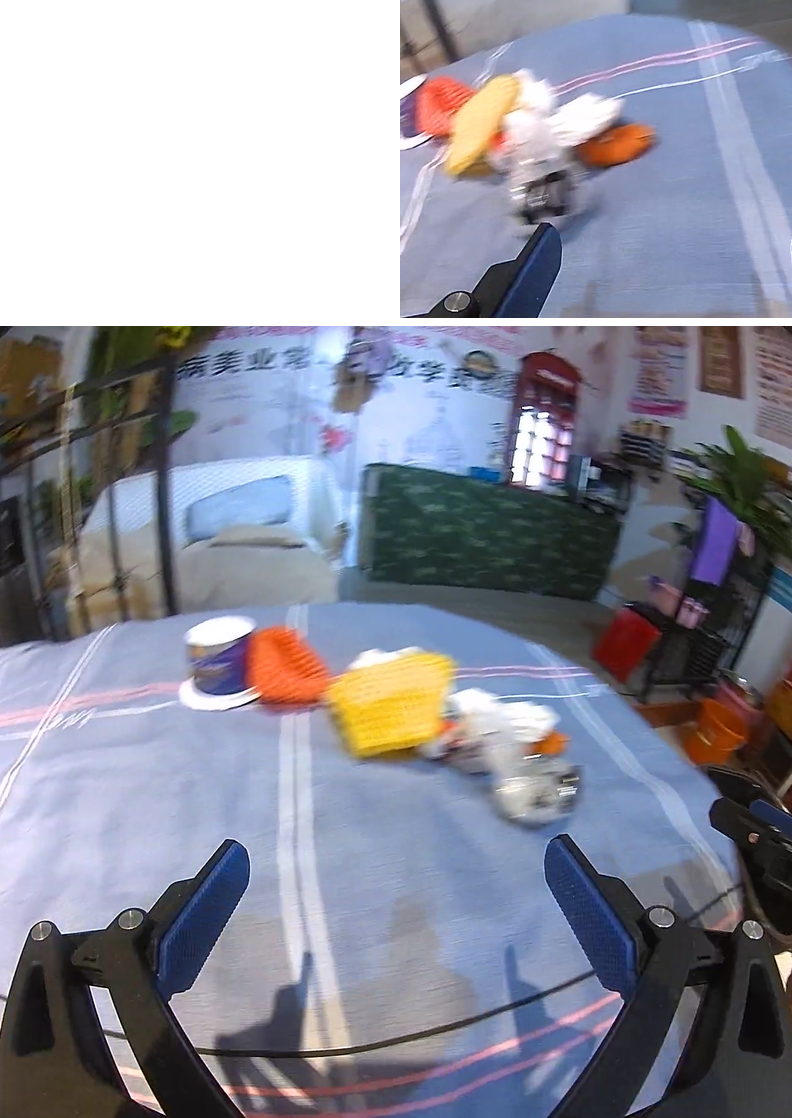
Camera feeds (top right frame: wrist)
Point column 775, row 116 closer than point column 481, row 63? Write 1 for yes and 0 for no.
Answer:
1
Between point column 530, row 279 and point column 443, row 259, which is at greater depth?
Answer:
point column 443, row 259
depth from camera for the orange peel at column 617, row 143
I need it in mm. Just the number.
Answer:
284
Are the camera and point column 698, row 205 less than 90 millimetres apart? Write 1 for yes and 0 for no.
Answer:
0
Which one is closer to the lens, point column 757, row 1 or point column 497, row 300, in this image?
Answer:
point column 497, row 300
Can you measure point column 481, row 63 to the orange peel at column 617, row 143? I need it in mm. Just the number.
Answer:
370
